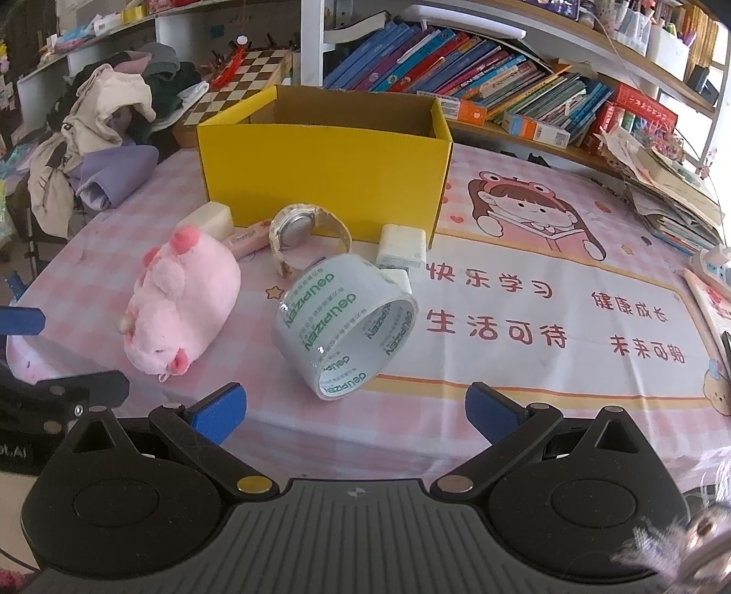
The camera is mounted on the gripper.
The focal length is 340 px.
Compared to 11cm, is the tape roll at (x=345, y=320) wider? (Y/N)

N

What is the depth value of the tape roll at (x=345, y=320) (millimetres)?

Approximately 171mm.

